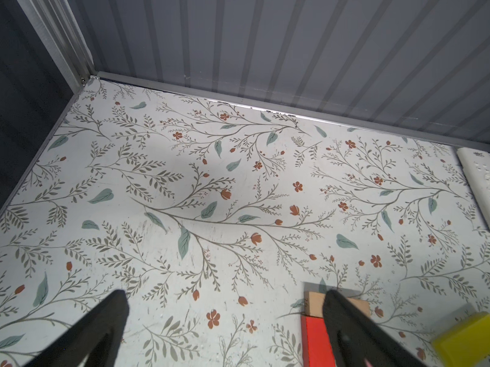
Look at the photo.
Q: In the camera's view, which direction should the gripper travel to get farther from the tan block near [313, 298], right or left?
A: Left
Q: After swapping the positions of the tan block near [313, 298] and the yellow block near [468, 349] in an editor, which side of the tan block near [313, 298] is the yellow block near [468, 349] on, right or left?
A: Left
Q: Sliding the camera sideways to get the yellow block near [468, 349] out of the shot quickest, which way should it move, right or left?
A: Left
